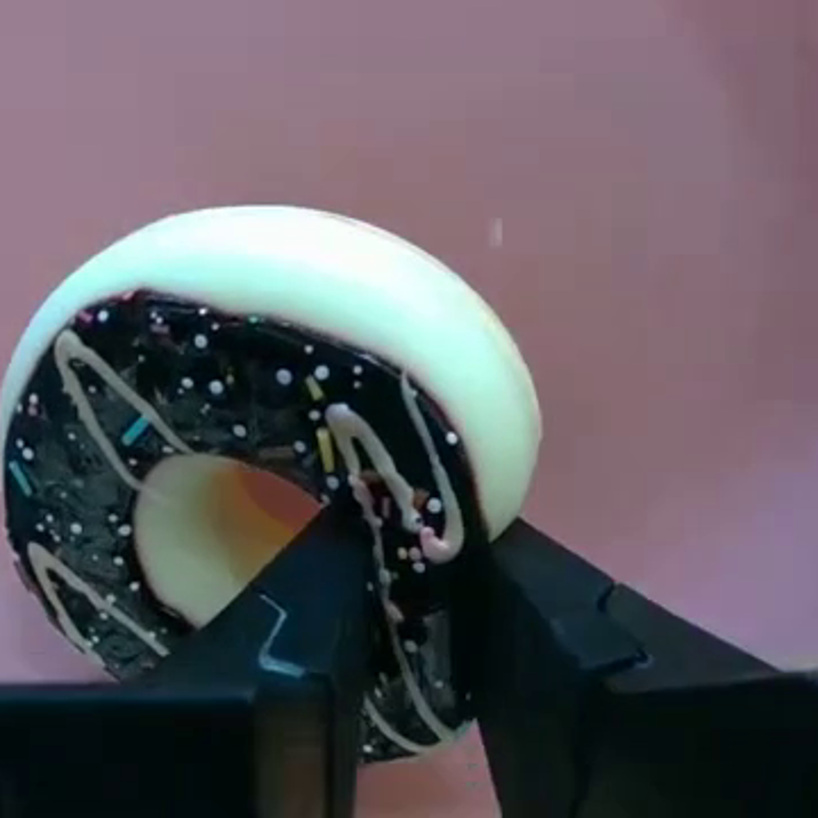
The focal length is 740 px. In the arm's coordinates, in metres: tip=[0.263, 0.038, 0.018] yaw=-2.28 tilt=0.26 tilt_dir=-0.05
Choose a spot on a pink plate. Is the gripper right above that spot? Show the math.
Pink plate: pixel (766, 273)
Spot straight below the gripper: (428, 535)
Offset right in the image ≈ 0.058 m
Offset up in the image ≈ 0.039 m
Image right, in the arm's axes = (cos(yaw), sin(yaw)) = (cos(-2.28), sin(-2.28)) = (-0.651, -0.759)
Image up, in the arm's axes = (-sin(yaw), cos(yaw)) = (0.759, -0.651)
Move = offset right * image right + offset up * image up = 0.058 * (-0.651, -0.759) + 0.039 * (0.759, -0.651) = (-0.008, -0.069) m
Goal = tip + move = (0.263, 0.038) + (-0.008, -0.069) = (0.255, -0.031) m
Distance to move = sqrt((-0.008)^2 + (-0.069)^2) = 0.069 m
Lined up (within 0.02 m)? 0.069 >= 0.02, so no
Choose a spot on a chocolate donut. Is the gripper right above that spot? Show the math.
Chocolate donut: pixel (278, 444)
Spot straight below the gripper: (428, 535)
Offset right in the image ≈ -0.017 m
Offset up in the image ≈ 0.017 m
Image right, in the arm's axes = (cos(yaw), sin(yaw)) = (cos(-2.28), sin(-2.28)) = (-0.651, -0.759)
Image up, in the arm's axes = (-sin(yaw), cos(yaw)) = (0.759, -0.651)
Move = offset right * image right + offset up * image up = -0.017 * (-0.651, -0.759) + 0.017 * (0.759, -0.651) = (0.024, 0.002) m
Goal = tip + move = (0.263, 0.038) + (0.024, 0.002) = (0.287, 0.040) m
Distance to move = sqrt(0.024^2 + 0.002^2) = 0.024 m
Lined up (within 0.02 m)? 0.024 >= 0.02, so no
